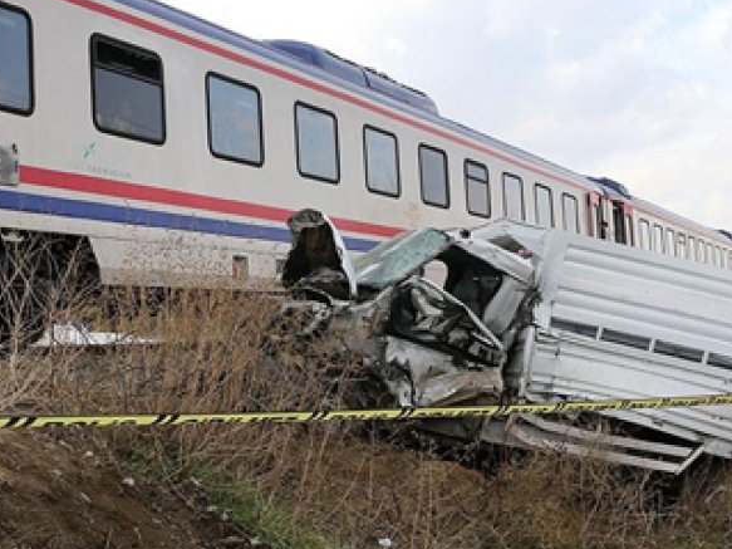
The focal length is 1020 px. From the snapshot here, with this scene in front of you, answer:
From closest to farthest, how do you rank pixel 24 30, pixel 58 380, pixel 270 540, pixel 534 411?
pixel 270 540 → pixel 58 380 → pixel 534 411 → pixel 24 30

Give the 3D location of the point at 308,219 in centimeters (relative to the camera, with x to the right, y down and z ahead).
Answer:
(-40, -38, 704)

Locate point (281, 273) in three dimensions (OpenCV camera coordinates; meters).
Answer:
(-0.62, -0.01, 7.42)

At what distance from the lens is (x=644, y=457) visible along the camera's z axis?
21.6 feet

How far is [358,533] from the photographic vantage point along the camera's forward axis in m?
4.92

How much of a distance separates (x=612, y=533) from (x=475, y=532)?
0.86 metres

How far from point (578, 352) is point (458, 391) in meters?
0.93

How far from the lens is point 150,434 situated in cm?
477

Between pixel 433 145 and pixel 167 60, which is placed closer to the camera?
pixel 167 60

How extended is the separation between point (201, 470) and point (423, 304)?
2292 millimetres

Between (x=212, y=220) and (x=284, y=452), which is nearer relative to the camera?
(x=284, y=452)

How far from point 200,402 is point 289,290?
172 cm

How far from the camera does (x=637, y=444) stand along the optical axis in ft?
21.1

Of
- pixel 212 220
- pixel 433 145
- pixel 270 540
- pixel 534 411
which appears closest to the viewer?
pixel 270 540

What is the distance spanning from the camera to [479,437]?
6496 millimetres

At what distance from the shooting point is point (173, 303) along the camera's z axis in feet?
19.4

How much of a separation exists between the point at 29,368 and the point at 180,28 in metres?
5.15

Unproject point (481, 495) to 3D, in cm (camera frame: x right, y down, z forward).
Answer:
(67, 129, 601)

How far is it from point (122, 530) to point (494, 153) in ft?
41.5

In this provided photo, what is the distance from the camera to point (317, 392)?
234 inches

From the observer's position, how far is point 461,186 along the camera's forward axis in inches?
569

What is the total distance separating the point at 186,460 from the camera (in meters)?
4.66

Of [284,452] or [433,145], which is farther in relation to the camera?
[433,145]
